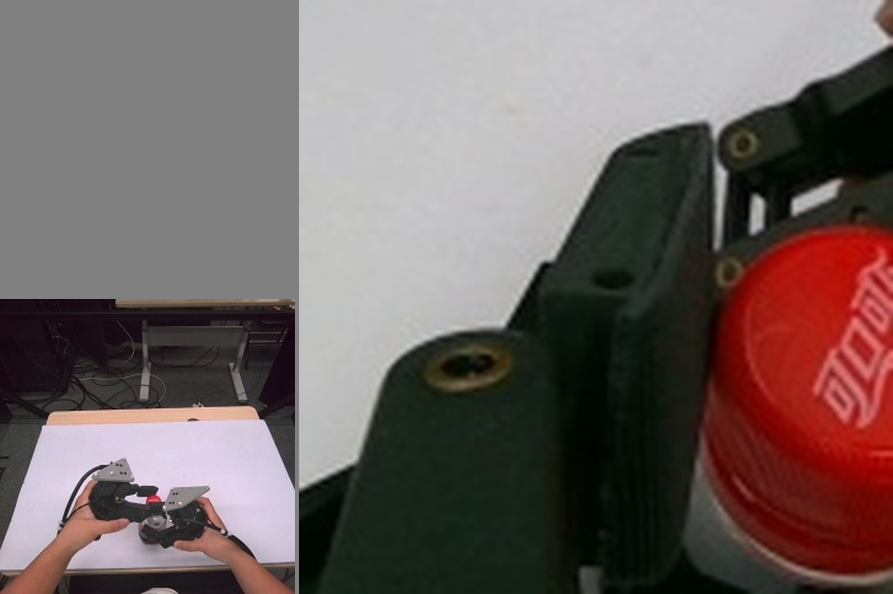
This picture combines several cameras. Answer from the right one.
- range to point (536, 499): 6.3 centimetres
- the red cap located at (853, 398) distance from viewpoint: 9.3 centimetres
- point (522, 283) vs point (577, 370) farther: Point (522, 283)
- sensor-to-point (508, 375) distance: 7.5 centimetres
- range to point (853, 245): 10.2 centimetres
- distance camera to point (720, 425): 10.2 centimetres
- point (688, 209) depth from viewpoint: 9.4 centimetres
